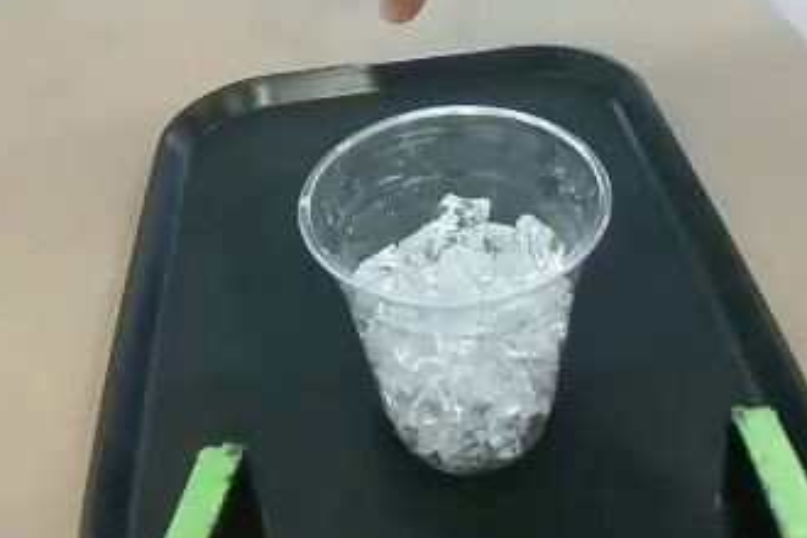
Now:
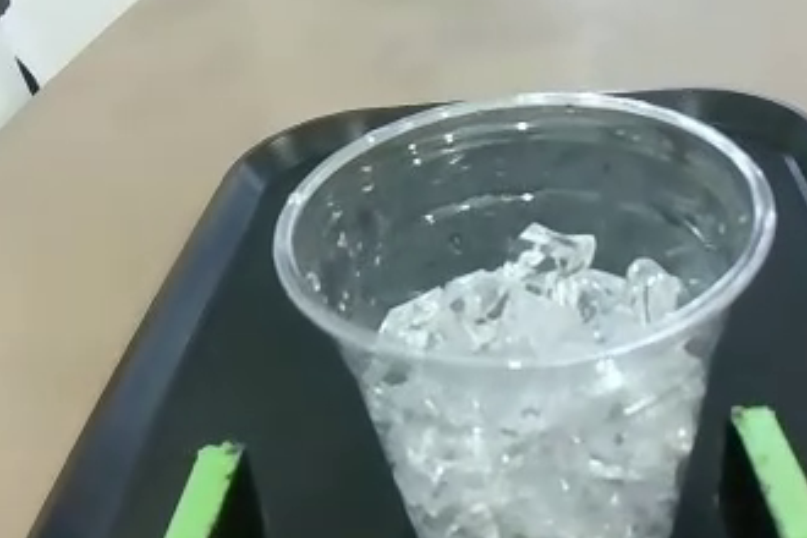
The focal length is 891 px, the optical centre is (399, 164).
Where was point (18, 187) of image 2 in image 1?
out of view
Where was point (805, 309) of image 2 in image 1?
[636, 230]
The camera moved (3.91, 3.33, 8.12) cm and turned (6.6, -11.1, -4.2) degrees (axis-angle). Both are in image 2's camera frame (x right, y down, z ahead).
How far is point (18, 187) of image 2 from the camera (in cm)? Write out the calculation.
Same point in image 1: out of view, so can't triangulate
Estimated depth ≈ 44.4 cm
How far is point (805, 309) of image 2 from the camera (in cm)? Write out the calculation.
Same point in image 1: (636, 230)
Lens distortion: too large to triangulate
Estimated depth ≈ 25.0 cm
